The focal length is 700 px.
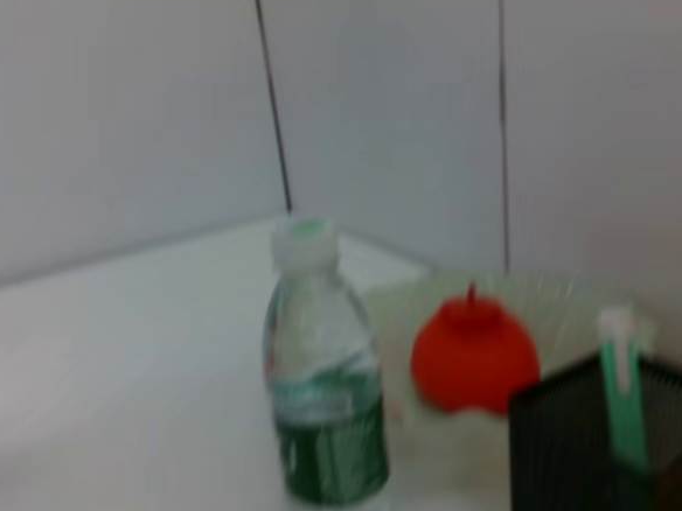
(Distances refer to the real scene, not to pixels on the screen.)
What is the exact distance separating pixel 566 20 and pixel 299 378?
327mm

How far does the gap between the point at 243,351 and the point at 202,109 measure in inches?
15.00

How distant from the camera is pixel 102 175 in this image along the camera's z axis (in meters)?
0.83

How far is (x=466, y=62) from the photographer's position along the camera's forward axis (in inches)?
23.32

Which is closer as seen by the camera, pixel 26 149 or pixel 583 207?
pixel 583 207

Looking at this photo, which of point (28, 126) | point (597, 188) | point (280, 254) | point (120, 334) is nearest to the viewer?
point (280, 254)

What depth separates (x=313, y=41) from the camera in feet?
2.58

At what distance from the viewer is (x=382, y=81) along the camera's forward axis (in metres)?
0.70

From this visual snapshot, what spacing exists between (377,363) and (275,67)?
0.60 metres

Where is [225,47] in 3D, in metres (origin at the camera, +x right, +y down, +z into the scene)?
(-0.138, -0.251, 0.856)

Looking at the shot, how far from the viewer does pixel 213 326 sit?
650mm

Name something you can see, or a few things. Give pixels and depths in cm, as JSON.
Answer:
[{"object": "plate", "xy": [559, 298], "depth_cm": 52.8}, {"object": "holder", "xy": [571, 461], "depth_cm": 27.8}]

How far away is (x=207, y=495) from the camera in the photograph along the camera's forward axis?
42.9 cm

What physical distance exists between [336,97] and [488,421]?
1.512ft

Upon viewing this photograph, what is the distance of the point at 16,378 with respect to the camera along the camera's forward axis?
1.951 feet

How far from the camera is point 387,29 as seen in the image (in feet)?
2.20

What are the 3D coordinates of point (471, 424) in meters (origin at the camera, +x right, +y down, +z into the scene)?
(0.078, 0.101, 0.423)

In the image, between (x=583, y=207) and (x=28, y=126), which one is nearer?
(x=583, y=207)
